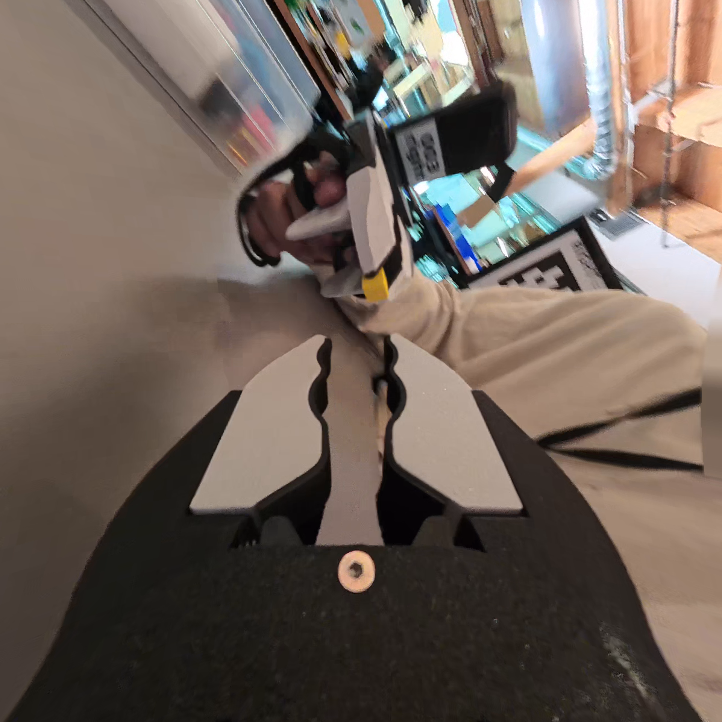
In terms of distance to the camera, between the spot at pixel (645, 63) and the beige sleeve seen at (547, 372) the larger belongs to the spot at pixel (645, 63).
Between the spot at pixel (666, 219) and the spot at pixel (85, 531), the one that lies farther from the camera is the spot at pixel (666, 219).
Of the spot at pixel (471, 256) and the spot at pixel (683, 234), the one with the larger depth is the spot at pixel (683, 234).
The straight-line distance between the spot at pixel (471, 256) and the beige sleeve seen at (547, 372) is 2.4 meters.
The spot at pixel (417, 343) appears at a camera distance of 0.5 meters.
